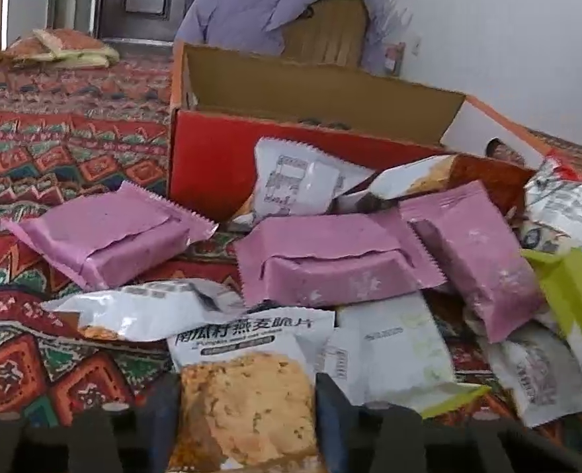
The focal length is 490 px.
Query: How far is the open red cardboard box located at [213, 161] from where the picture was taken? A rough figure will do.
Result: 29 cm
Query: If I'm looking through this camera, how far away is point [30, 20]? A rough figure will do.
Result: 260 cm
Query: At what distance from the camera does point [432, 149] appear? A rough figure will do.
Result: 31 cm
Query: How much farther into the scene does point [223, 219] lie than point [405, 447]? A rough figure will do.
Result: 23 cm
Query: does point [268, 421] sit closer to the lens than point [20, 322] does
Reply YES or NO.
Result: YES
Query: the depth at point [377, 42]? A rough figure will do.
Result: 127 cm
